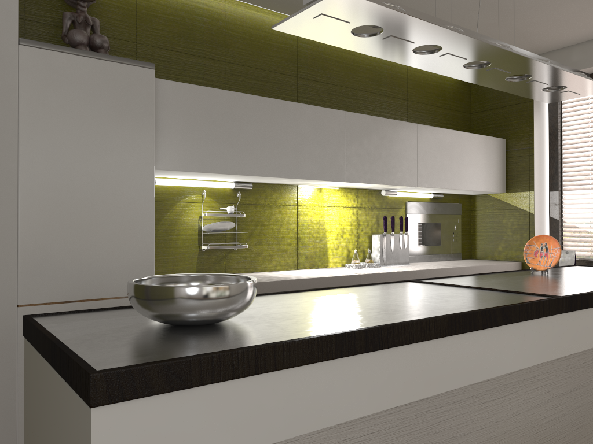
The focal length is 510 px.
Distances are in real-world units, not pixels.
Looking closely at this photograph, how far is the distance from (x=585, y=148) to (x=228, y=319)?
12.9 m

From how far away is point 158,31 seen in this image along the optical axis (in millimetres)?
2759

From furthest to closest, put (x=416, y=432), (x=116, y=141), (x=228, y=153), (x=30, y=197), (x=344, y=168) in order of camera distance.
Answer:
(x=344, y=168) > (x=228, y=153) > (x=116, y=141) > (x=30, y=197) > (x=416, y=432)

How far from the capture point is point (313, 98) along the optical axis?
338 cm

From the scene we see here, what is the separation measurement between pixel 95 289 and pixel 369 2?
1.52 metres

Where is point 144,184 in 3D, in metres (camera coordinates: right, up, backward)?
(-0.66, 0.16, -2.23)

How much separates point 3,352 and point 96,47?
1.35m

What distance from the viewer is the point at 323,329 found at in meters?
1.17

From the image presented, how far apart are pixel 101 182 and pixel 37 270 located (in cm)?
43

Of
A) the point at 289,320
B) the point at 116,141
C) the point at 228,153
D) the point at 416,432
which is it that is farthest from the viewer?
the point at 228,153

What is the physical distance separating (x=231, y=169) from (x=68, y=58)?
909 mm

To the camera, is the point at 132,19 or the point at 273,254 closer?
the point at 132,19

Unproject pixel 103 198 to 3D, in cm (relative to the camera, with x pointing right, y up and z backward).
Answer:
(-80, 10, -213)

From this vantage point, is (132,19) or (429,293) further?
(132,19)

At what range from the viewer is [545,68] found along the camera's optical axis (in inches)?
79.5

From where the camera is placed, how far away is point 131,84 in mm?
2203

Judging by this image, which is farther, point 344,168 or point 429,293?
point 344,168

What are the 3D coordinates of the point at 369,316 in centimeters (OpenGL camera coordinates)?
(19, -25, -134)

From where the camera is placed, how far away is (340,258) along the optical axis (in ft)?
11.5

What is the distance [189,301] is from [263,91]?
226cm

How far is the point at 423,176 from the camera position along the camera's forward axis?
3516mm

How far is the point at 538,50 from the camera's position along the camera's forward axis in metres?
3.79

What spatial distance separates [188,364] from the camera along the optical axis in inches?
35.3
